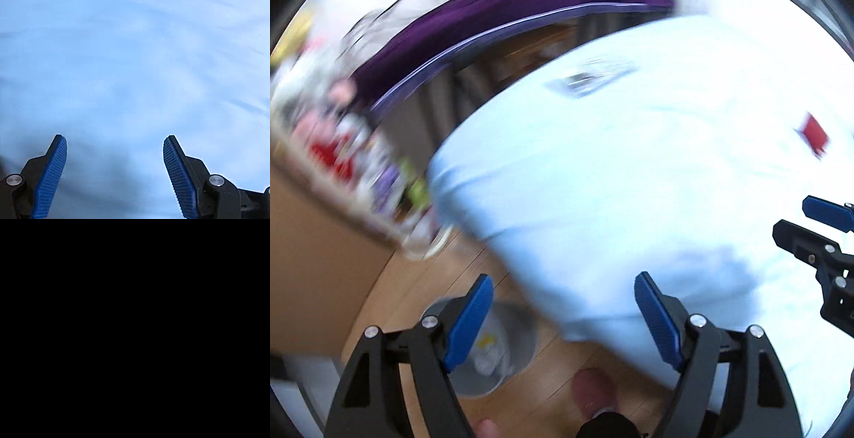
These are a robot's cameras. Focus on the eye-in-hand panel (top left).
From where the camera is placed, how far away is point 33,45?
264 millimetres

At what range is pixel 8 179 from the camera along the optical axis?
0.071m

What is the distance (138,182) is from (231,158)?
0.112 m

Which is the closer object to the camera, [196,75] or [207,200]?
[207,200]

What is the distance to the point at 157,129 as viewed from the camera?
0.234 m

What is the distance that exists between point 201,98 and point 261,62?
129 mm

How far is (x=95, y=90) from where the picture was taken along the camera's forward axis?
0.245 meters

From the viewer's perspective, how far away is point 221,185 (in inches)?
3.01

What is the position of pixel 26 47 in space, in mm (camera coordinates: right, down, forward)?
(-155, -87, 263)

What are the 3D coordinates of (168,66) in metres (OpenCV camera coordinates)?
(0.043, -0.054, 0.262)

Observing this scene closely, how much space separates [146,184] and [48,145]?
11.4 cm

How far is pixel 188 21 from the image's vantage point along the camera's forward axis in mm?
293

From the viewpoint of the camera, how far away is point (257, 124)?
0.243 meters

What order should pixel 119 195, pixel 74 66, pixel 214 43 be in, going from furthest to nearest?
pixel 214 43 → pixel 74 66 → pixel 119 195

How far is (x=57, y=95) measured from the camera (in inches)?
9.46

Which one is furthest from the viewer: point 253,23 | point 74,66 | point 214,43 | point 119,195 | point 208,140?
point 253,23

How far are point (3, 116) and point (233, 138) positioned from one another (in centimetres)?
28.5

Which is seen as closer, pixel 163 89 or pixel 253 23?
pixel 163 89

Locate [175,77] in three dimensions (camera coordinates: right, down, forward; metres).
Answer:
(0.050, -0.039, 0.258)

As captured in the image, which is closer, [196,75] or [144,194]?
[144,194]

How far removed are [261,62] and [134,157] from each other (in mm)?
237

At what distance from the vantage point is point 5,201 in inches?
2.37

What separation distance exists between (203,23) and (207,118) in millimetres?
150
